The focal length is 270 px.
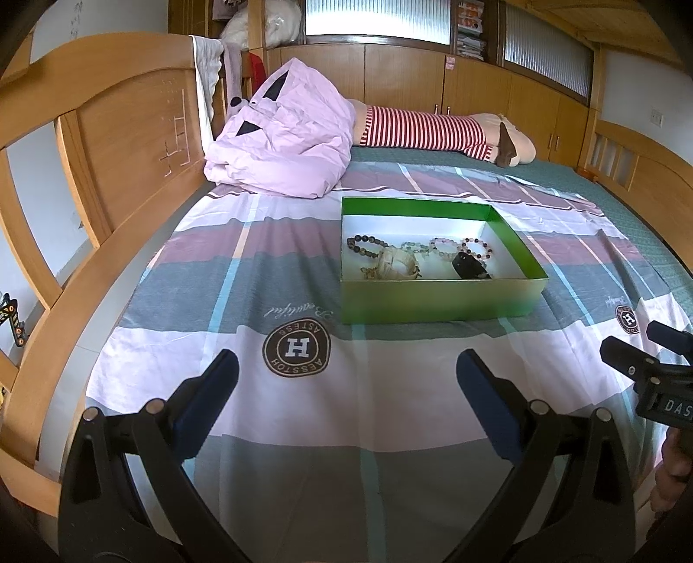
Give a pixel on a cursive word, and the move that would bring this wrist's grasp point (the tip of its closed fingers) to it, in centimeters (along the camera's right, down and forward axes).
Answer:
[299, 310], offset (-5.9, 0.8, 20.2)

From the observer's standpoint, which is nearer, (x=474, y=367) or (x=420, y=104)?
(x=474, y=367)

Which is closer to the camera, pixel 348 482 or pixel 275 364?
pixel 348 482

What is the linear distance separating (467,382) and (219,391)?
0.096 metres

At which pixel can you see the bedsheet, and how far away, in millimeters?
[302, 411], 234 millimeters

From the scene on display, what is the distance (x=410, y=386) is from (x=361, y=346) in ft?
0.238

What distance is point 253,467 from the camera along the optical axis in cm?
18.6

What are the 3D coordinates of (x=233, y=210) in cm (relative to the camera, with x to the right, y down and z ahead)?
(-25.0, -14.5, 54.4)

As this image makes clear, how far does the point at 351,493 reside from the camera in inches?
6.80

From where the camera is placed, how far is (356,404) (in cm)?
24.0

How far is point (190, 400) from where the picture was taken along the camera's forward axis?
67mm

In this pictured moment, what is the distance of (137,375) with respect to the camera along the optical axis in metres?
0.240

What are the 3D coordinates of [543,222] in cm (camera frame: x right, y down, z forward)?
(50.3, -13.6, 53.7)

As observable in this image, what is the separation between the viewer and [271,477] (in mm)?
180

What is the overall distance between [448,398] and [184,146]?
0.717 metres

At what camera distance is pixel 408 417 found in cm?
22.9

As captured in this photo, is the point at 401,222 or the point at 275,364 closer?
the point at 275,364

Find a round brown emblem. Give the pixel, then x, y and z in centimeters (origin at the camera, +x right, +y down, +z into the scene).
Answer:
(297,348), at (-5.6, 8.2, 29.1)

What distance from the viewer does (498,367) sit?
0.263 metres

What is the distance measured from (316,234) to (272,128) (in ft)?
1.093
